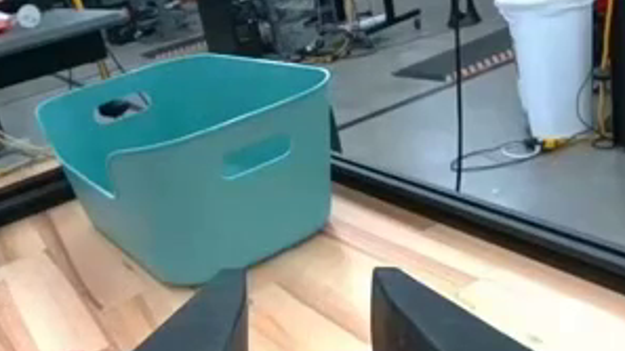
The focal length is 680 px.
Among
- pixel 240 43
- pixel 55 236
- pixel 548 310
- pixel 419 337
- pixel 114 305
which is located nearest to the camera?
pixel 419 337

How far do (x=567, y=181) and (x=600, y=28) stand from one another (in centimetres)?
63.5

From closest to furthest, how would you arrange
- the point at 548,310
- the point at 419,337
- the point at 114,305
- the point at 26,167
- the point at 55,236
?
the point at 419,337, the point at 548,310, the point at 114,305, the point at 55,236, the point at 26,167

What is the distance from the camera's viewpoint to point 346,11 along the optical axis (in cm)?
483.1

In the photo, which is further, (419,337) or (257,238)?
(257,238)

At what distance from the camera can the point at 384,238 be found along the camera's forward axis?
1.709ft

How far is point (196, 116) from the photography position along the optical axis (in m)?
0.720

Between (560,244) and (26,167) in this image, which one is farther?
(26,167)

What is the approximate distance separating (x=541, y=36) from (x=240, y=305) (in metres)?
2.721

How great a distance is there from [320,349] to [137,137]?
386 millimetres

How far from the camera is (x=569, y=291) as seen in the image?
41.4cm

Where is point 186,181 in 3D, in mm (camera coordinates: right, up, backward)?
(-85, -4, -452)

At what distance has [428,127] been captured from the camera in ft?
10.573

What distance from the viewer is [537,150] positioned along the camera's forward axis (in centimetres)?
280.3

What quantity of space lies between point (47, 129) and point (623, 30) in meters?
2.259

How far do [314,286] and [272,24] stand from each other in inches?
174.76

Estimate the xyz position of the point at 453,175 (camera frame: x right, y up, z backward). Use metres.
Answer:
(0.537, 0.000, -2.686)

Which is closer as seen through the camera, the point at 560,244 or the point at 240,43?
the point at 560,244

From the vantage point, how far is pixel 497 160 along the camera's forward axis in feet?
9.113

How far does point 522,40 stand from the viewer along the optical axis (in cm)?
268.2

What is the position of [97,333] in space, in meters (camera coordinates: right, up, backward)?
(-0.148, -0.109, -0.458)

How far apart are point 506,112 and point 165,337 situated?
3.336 metres

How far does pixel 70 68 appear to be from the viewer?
1028 mm
